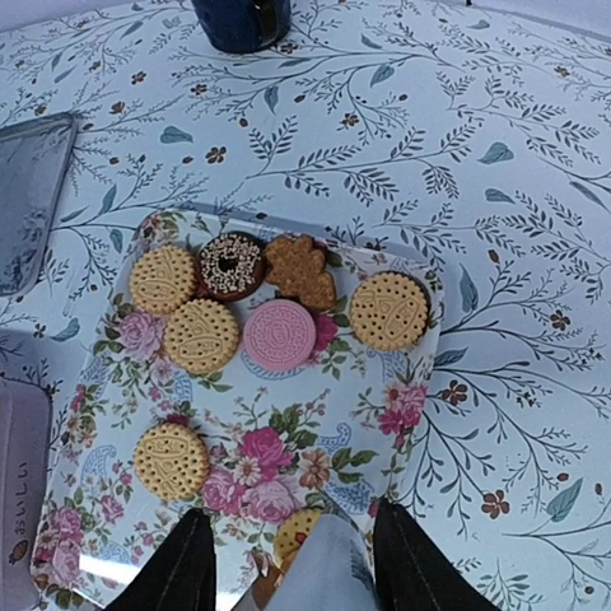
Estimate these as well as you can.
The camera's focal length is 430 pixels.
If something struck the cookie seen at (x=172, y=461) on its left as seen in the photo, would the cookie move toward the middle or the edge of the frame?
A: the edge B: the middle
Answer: B
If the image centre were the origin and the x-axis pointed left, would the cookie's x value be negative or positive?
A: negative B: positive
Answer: B
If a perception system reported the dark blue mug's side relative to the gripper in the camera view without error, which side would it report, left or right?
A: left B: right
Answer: A
